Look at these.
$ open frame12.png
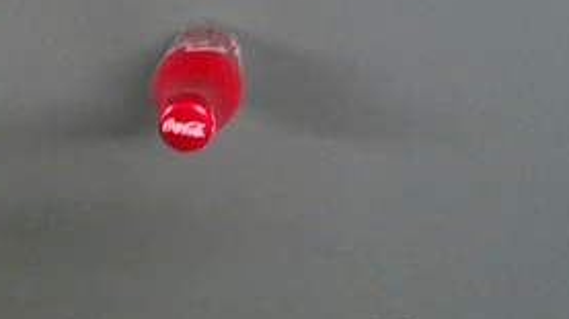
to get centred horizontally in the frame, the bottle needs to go right.
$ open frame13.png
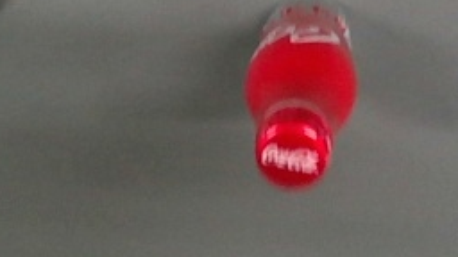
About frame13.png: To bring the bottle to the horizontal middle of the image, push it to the left.
